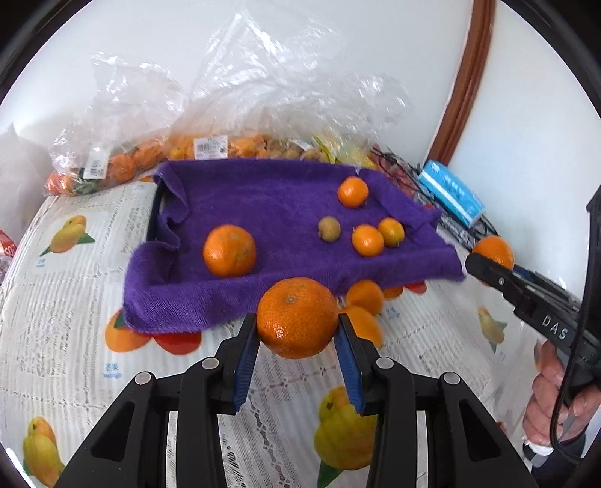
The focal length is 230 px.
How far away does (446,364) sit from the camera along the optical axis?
0.560 feet

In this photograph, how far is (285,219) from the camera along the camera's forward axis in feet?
0.850

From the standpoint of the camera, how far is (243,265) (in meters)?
0.170

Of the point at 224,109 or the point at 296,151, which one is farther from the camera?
the point at 296,151

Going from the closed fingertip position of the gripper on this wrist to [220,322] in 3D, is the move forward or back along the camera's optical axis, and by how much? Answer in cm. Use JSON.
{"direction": "forward", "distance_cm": 2.0}

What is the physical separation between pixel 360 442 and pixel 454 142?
2.555 ft

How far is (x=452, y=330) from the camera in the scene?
0.665 feet

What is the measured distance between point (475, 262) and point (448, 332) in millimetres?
100

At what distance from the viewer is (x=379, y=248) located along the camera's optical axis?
23.1cm

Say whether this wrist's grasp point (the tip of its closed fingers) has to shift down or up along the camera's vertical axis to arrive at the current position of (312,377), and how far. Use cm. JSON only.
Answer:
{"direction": "down", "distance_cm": 4.8}

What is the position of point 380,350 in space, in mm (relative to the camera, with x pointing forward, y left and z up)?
(173, -70, -75)

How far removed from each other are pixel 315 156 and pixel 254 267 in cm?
25.7

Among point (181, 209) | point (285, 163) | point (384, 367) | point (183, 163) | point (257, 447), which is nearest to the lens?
point (384, 367)

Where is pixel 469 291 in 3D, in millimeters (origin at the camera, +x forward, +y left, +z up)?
(256, -242, -44)

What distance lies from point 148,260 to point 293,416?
0.476 ft

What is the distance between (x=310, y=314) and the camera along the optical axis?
101 millimetres

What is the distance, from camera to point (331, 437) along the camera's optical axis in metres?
0.117

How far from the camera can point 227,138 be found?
0.309 meters

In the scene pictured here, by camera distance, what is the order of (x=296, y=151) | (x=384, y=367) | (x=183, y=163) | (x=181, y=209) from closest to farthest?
(x=384, y=367) < (x=181, y=209) < (x=183, y=163) < (x=296, y=151)

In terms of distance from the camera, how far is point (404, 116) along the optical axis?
0.845 ft

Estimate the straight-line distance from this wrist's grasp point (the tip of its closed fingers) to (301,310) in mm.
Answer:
32

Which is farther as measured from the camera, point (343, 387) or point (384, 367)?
point (343, 387)

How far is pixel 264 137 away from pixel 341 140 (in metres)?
0.126

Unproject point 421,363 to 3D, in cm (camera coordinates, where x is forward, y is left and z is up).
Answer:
(16.9, -11.1, -9.2)

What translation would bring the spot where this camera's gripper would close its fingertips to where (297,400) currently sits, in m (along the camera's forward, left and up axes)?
(0.004, -0.001, -0.059)

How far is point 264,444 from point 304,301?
0.097 m

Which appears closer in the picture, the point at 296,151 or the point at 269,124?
the point at 269,124
